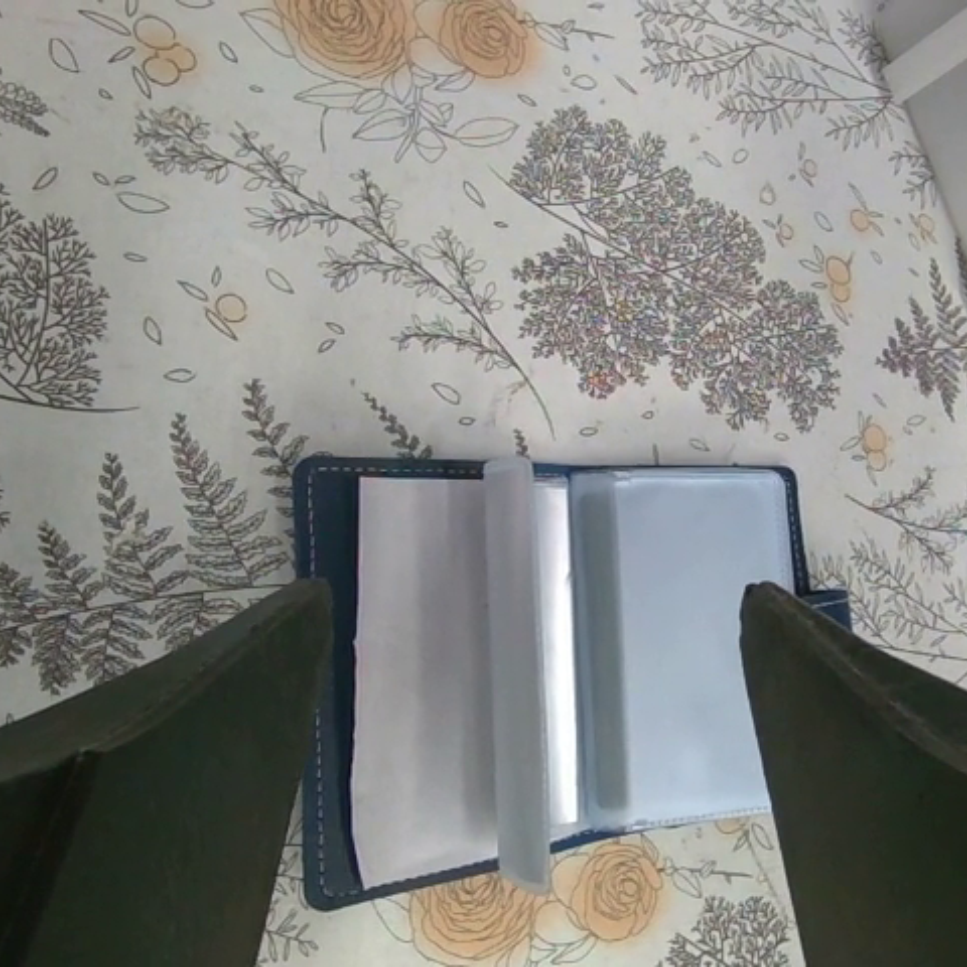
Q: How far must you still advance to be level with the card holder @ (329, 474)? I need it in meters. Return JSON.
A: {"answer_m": 0.056}
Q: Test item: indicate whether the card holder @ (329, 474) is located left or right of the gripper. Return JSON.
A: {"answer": "left"}
